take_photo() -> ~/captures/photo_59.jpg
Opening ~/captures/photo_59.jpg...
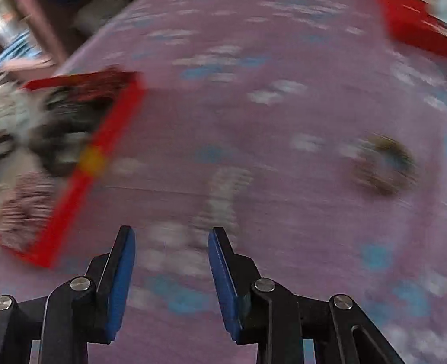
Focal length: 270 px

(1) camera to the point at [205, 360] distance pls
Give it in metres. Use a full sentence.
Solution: The distance from the camera to the point at [205, 360] is 0.163 m.
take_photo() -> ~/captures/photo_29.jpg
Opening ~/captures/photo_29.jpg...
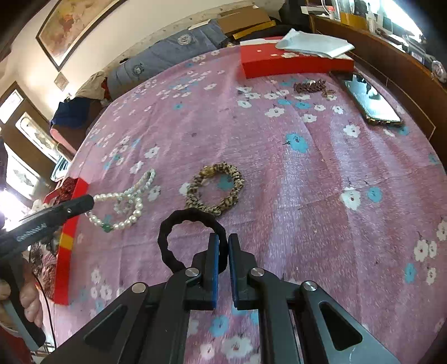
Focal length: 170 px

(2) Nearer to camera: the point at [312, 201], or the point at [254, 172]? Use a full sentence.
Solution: For the point at [312, 201] versus the point at [254, 172], closer to the camera is the point at [312, 201].
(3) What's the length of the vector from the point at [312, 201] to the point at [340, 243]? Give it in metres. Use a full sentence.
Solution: The estimated distance from the point at [340, 243] to the point at [312, 201] is 0.045 m.
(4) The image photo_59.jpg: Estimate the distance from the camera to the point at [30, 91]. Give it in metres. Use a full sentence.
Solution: The point at [30, 91] lies at roughly 0.382 m from the camera.
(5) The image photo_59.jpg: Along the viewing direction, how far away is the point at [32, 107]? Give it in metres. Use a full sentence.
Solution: The z-distance from the camera to the point at [32, 107] is 0.355 m.
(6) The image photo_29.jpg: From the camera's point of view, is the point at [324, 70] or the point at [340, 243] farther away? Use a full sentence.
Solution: Between the point at [324, 70] and the point at [340, 243], the one that lies farther from the camera is the point at [324, 70].
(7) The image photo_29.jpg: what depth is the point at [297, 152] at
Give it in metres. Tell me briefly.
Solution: The depth of the point at [297, 152] is 0.166 m.
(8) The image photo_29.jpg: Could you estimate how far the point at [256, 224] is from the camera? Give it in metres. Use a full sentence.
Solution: Relative to the camera, the point at [256, 224] sits at a depth of 0.145 m.
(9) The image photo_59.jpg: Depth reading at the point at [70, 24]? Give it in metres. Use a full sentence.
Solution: From the lens, the point at [70, 24] is about 1.380 m away.
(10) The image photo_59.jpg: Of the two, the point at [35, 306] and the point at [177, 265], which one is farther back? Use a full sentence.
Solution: Of the point at [35, 306] and the point at [177, 265], the one sitting further away is the point at [177, 265].
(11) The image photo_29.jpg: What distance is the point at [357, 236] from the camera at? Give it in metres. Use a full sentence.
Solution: The image puts the point at [357, 236] at a depth of 0.108 m.
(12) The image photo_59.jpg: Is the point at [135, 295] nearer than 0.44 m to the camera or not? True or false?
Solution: true
